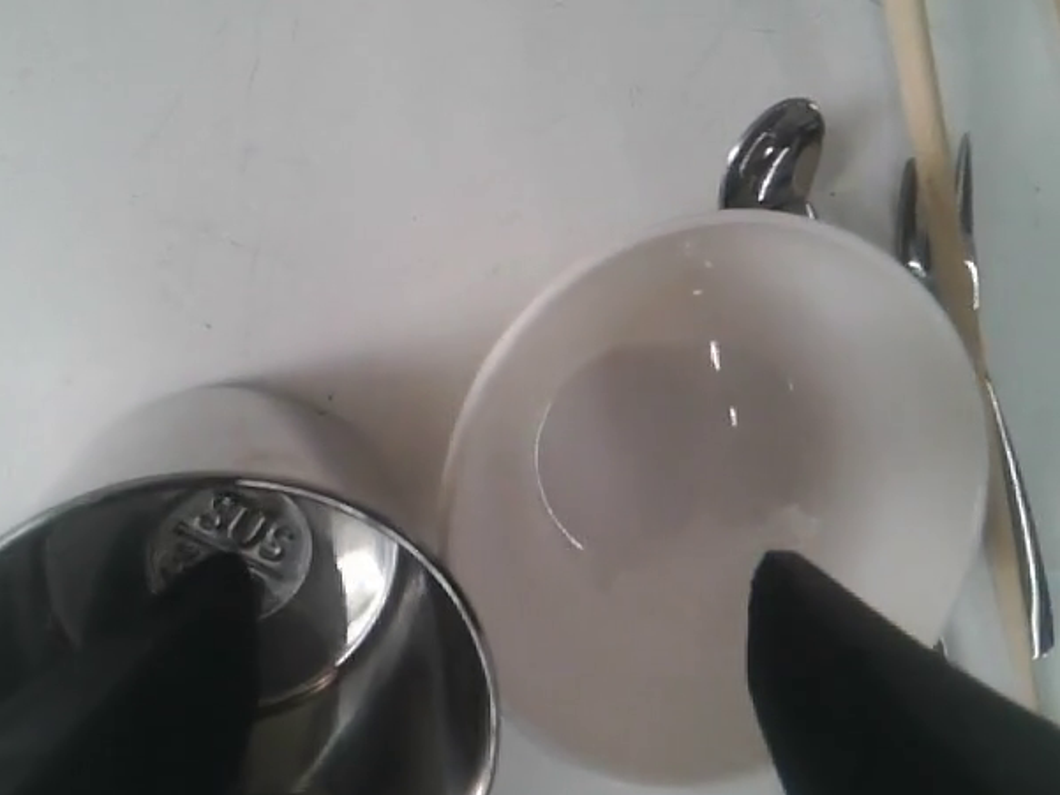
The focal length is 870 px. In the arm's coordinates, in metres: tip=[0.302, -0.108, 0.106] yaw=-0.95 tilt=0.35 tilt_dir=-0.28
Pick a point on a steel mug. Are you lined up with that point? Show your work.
Steel mug: pixel (371, 601)
Where the gripper would land: (398, 467)
Offset right in the image ≈ -0.007 m
Offset up in the image ≈ -0.032 m
Image right, in the arm's axes = (cos(yaw), sin(yaw)) = (cos(-0.95), sin(-0.95)) = (0.582, -0.813)
Image up, in the arm's axes = (-sin(yaw), cos(yaw)) = (0.813, 0.582)
Move = offset right × image right + offset up × image up = -0.007 × (0.582, -0.813) + (-0.032) × (0.813, 0.582) = (-0.030, -0.013) m
Target = tip + move = (0.302, -0.108) + (-0.030, -0.013) = (0.272, -0.121) m
Length of the move = √((-0.030)² + (-0.013)²) = 0.033 m
Lined up (within 0.02 m)? 0.033 ≥ 0.02, so no
